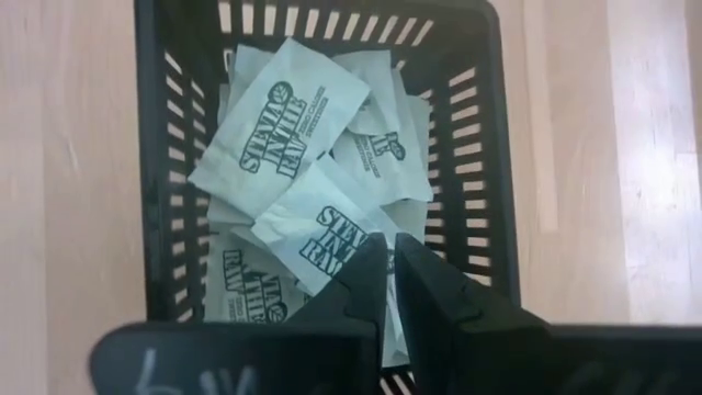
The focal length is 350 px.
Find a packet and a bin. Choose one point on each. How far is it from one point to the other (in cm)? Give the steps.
Packet: at (289, 119), depth ≈ 11.5 cm
Bin: at (440, 33), depth ≈ 12.9 cm
Difference across the image ≈ 6.3 cm
Depth difference = 12.9 − 11.5 = 1.4 cm
Distance = √(difference across the image² + depth difference²) = √(6.3² + 1.4²) = 6.5 cm
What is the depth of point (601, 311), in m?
0.200
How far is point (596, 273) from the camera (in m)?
0.200
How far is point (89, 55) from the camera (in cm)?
13.3
